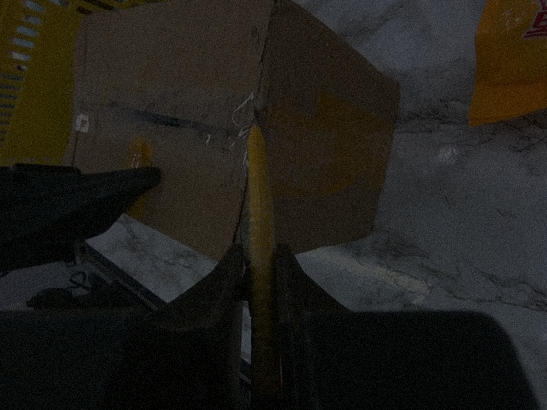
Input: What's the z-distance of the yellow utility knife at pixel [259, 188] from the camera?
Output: The distance from the camera to the yellow utility knife at pixel [259, 188] is 14 cm.
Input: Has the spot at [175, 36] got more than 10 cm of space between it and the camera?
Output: Yep
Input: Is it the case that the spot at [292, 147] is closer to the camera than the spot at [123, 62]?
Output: Yep
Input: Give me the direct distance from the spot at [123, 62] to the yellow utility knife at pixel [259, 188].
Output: The estimated distance from the yellow utility knife at pixel [259, 188] to the spot at [123, 62] is 20 cm.
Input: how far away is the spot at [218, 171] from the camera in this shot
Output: The estimated depth of the spot at [218, 171] from the camera is 19 cm.
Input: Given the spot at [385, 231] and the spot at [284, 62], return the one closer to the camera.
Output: From the camera's viewpoint, the closer of the spot at [385, 231] and the spot at [284, 62] is the spot at [284, 62].
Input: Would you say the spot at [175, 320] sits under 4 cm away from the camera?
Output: Nope
